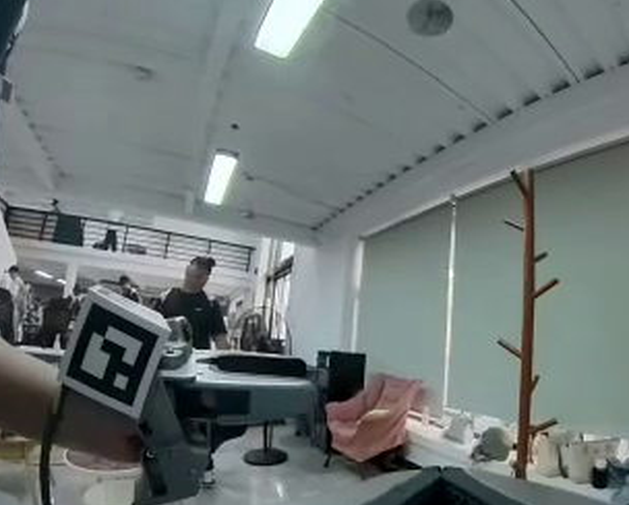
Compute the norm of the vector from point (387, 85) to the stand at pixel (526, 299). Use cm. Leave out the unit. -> 212.0
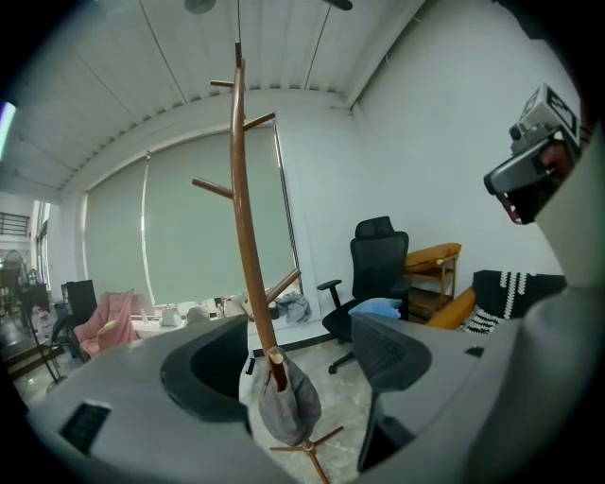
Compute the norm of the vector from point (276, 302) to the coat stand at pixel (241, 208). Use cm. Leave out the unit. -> 130.0
